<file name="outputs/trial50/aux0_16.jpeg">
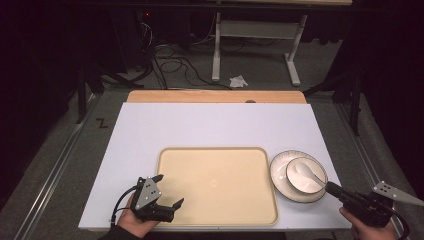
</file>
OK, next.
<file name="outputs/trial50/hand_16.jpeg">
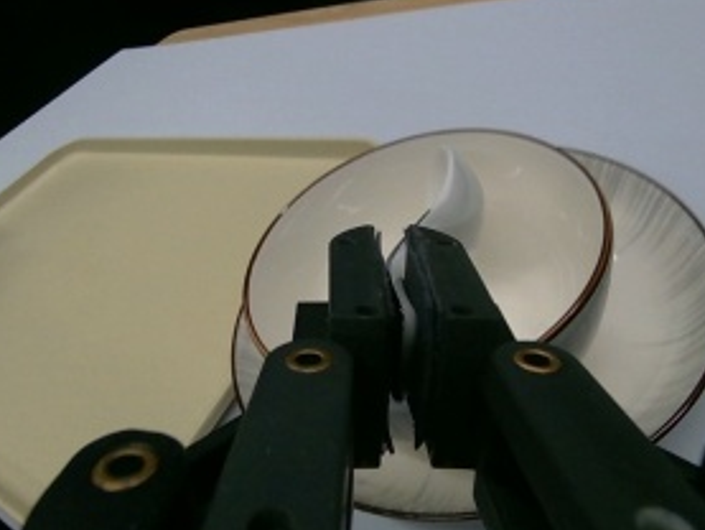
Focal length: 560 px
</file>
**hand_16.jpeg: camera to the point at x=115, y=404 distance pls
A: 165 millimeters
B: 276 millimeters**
B

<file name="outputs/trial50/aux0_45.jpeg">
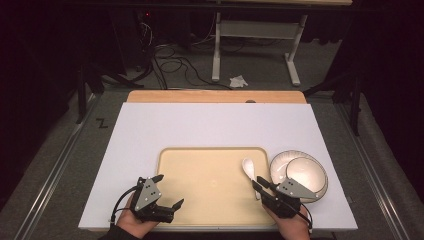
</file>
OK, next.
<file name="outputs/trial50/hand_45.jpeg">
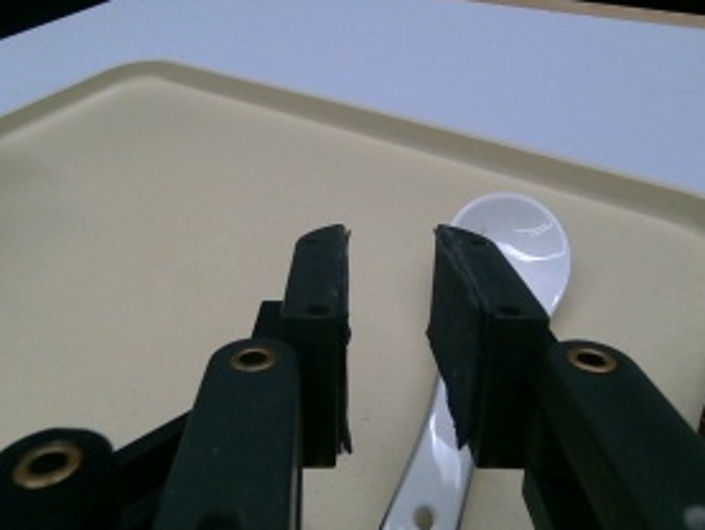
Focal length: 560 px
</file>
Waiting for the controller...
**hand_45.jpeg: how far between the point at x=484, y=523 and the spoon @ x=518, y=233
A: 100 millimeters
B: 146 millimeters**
A

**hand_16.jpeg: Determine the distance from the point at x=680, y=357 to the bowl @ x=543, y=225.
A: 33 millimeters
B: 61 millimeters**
B

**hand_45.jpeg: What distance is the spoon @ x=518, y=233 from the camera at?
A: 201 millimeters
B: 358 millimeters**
A

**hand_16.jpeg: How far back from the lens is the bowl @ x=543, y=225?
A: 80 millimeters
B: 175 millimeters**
B

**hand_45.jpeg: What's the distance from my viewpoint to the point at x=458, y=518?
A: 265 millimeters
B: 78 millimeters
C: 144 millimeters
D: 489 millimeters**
C

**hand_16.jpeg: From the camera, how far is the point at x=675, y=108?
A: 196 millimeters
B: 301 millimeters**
B

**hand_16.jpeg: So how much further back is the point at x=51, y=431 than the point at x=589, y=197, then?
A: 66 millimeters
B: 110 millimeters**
B

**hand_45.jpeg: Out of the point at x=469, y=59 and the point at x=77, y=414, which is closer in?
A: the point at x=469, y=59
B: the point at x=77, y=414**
B

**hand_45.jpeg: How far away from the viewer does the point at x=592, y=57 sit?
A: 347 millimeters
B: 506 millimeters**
A

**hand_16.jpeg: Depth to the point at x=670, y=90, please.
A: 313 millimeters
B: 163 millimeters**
A

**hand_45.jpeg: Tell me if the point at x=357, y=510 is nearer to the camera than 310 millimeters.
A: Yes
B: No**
A

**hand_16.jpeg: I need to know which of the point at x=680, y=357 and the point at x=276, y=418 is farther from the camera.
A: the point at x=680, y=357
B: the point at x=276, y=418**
A

